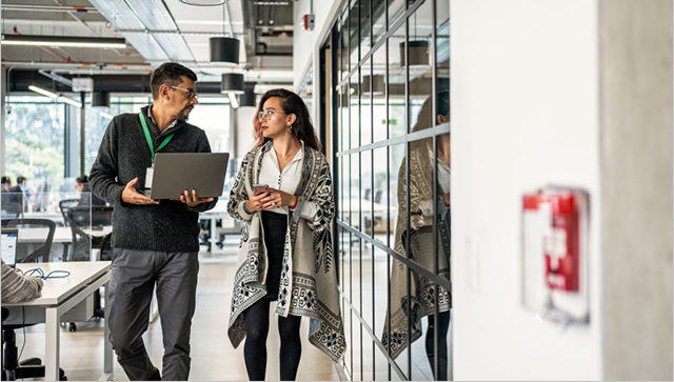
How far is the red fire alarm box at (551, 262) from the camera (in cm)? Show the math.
Endpoints: (554, 186), (554, 321)
Physical size: about 18.8 cm
Apparent size = 321 - 186 = 135 px
Focal length: about 530 px
Depth = focal length * physical size / apparent size = 530 * 18.8 / 135 = 73.8 cm
